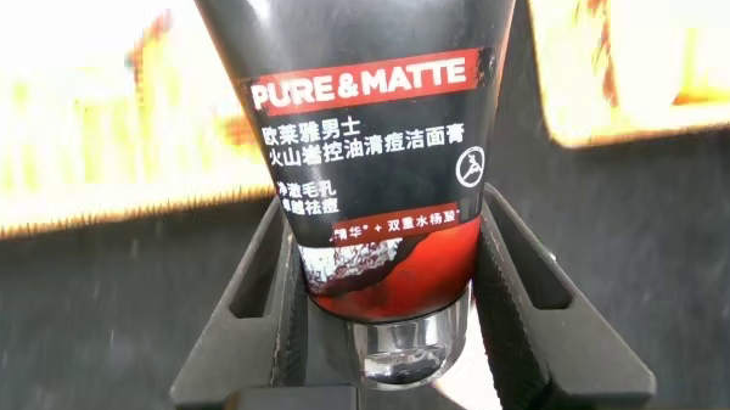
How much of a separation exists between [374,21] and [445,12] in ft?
0.040

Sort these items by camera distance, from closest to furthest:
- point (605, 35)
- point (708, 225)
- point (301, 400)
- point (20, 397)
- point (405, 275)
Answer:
point (301, 400), point (405, 275), point (20, 397), point (605, 35), point (708, 225)

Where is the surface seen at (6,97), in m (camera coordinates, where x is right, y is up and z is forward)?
(-0.191, 0.057, 0.201)

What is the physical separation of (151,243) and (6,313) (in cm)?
7.8

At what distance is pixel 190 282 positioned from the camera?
0.231m

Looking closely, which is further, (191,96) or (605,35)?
(605,35)

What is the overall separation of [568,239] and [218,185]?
0.277 metres

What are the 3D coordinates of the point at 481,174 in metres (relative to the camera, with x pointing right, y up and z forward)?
(0.025, 0.007, 0.085)

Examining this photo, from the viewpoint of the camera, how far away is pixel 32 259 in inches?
8.10

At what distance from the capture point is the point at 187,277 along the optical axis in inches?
9.08

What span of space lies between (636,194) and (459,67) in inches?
14.12

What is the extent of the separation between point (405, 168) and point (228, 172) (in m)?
0.183

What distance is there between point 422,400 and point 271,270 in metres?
0.231

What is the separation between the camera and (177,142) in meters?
0.227

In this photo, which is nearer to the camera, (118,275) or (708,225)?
(118,275)

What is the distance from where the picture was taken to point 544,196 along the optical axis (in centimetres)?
31.9

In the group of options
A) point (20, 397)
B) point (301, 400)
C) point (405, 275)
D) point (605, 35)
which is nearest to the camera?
point (301, 400)

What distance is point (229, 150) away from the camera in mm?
235

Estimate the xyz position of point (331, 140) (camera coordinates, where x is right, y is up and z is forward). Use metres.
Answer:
(-0.006, 0.012, 0.071)

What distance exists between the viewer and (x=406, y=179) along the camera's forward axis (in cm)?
7.6

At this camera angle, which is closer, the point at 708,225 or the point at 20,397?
the point at 20,397

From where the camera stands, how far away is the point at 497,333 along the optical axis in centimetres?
8.9

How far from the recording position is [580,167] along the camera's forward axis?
1.092 feet
